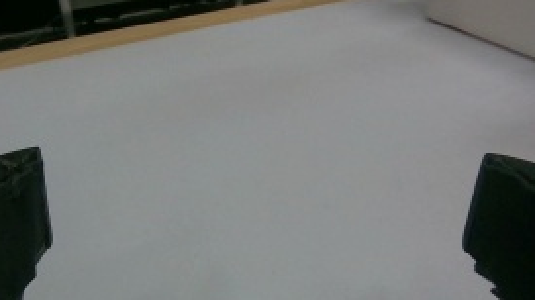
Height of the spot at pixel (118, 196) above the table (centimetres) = 0.0
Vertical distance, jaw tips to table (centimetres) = 10.1
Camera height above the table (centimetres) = 17.5
